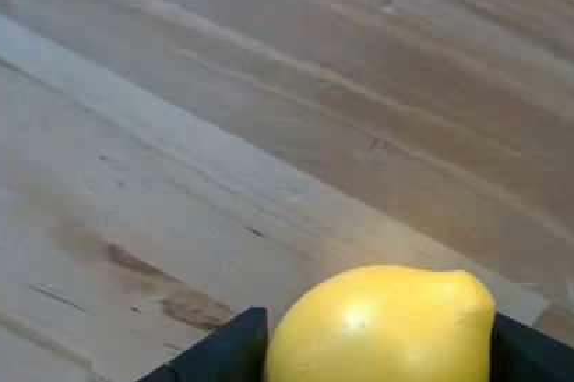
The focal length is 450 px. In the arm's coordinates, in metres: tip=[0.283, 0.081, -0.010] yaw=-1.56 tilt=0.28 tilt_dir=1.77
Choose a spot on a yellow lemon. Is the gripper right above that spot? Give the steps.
Yellow lemon: at (377, 370)
Going straight down, the gripper lands at: (372, 319)
Error right in the picture ~ 0.006 m
Error up in the picture ~ 0.010 m (measured in the arm's xy plane; from this camera angle, the point appears below the landing spot)
Picture right, in the arm's axes = (cos(yaw), sin(yaw)) = (cos(-1.56), sin(-1.56)) = (0.011, -1.000)
Picture up, in the arm's axes = (-sin(yaw), cos(yaw)) = (1.000, 0.011)
Move = error right * picture right + error up * picture up = 0.006 * (0.011, -1.000) + 0.010 * (1.000, 0.011) = (0.010, -0.006) m
New position = tip + move = (0.283, 0.081) + (0.010, -0.006) = (0.293, 0.075) m
Distance to move = sqrt(0.010**2 + (-0.006)**2) = 0.012 m
Lined up (within 0.02 m)? 0.012 < 0.02, so yes
